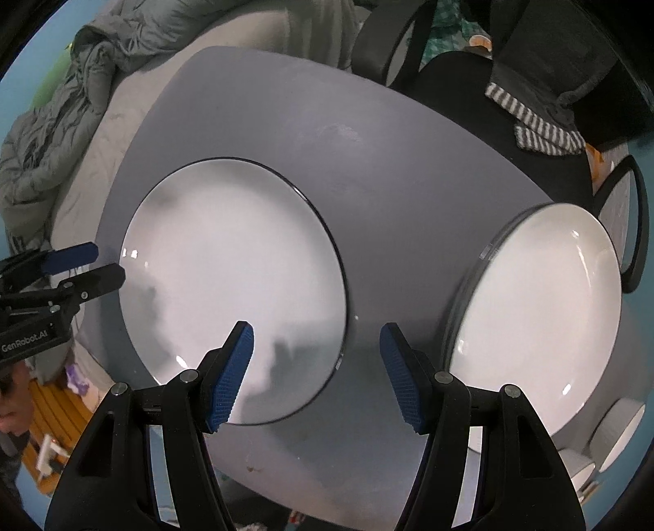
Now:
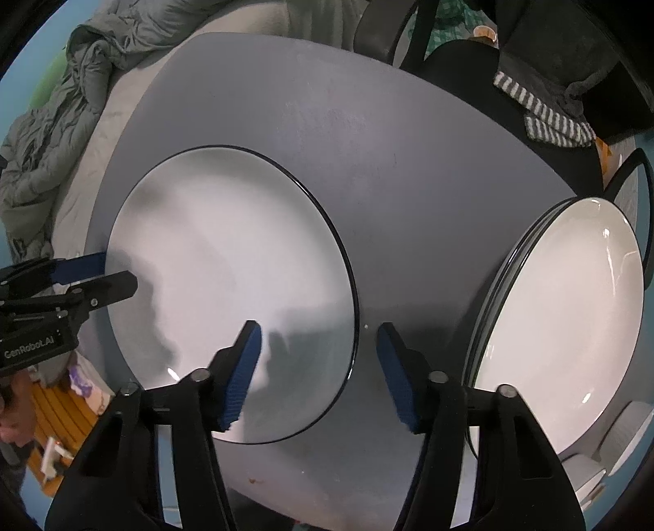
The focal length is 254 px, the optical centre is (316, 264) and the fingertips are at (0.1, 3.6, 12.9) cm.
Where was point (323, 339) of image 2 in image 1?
[314, 338]
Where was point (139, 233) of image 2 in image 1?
[153, 237]
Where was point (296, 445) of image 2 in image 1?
[292, 431]
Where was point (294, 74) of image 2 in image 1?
[294, 92]
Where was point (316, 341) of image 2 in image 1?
[307, 340]
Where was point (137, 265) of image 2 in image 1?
[148, 267]
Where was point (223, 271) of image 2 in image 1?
[226, 270]
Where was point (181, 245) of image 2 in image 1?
[190, 248]
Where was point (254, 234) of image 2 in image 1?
[256, 237]
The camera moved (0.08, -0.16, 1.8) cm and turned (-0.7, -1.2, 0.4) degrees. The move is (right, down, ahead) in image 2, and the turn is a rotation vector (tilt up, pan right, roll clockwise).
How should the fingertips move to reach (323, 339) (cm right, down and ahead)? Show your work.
In image 1: (314, 338)
Lens distortion: too large to triangulate
Depth: about 11.6 cm
Right of the camera = (x - centre x) * depth / focal length = (323 - 316) * 11.6 / 254 = 0.3 cm
Down from the camera = (y - centre y) * depth / focal length = (339 - 264) * 11.6 / 254 = 3.4 cm
From the fingertips = (right, down, depth) - fingertips = (0.3, 3.4, 11.6) - (0.1, 3.6, 12.9) = (0.2, -0.2, -1.3) cm
Between the fingers? yes
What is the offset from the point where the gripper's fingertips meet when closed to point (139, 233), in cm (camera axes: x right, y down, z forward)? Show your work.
In image 1: (153, 237)
Lens distortion: too large to triangulate
Depth: about 12.9 cm
Right of the camera: about -11.0 cm
Down from the camera: about -1.9 cm
From the fingertips = (right, down, depth) - fingertips = (-11.0, -1.9, 12.9) - (0.1, 3.6, 12.9) = (-11.1, -5.5, 0.0) cm
Between the fingers? no
